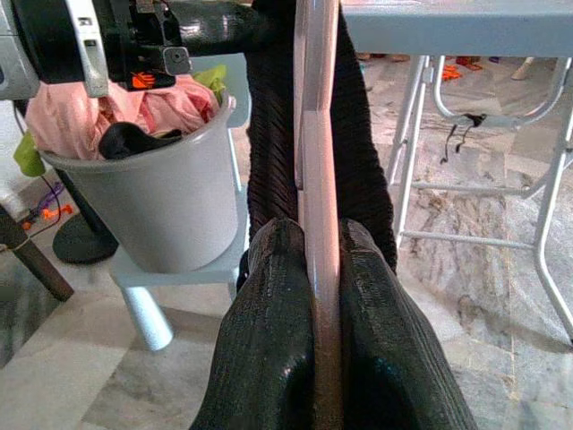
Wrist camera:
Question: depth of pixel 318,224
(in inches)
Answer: Approximately 2.9 inches.

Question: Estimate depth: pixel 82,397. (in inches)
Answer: About 33.1 inches from the camera.

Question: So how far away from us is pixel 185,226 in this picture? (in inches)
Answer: Close to 25.4 inches.

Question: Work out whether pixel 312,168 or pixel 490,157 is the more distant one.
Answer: Pixel 490,157 is the more distant one.

